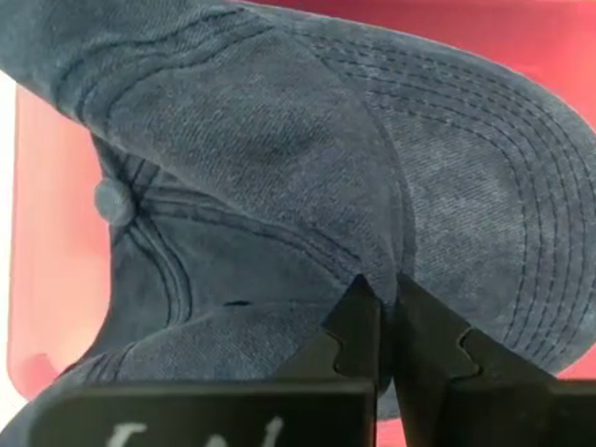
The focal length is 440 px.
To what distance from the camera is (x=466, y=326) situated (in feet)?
0.241

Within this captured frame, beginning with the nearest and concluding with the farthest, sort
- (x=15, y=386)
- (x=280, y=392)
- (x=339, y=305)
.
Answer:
(x=280, y=392) < (x=339, y=305) < (x=15, y=386)

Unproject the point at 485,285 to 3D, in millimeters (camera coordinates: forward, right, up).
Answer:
(118, 53, -18)

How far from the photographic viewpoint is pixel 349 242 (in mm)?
108

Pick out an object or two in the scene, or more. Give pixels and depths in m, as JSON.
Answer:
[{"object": "dark blue hat", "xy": [354, 189], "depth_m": 0.111}]

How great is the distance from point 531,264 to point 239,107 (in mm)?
92

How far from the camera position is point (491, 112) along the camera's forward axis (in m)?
0.122

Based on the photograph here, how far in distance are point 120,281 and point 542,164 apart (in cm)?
13.7

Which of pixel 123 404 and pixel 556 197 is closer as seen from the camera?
pixel 123 404

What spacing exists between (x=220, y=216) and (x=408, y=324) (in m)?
0.072

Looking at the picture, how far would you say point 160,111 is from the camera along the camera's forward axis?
122 millimetres

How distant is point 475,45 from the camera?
199mm

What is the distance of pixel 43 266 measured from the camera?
267mm

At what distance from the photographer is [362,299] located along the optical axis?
3.46 inches

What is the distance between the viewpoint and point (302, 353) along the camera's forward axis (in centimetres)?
6.7

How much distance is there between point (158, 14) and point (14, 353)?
0.232 meters

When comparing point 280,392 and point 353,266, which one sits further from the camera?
point 353,266

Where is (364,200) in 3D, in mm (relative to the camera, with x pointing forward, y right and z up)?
(109, 17, 6)
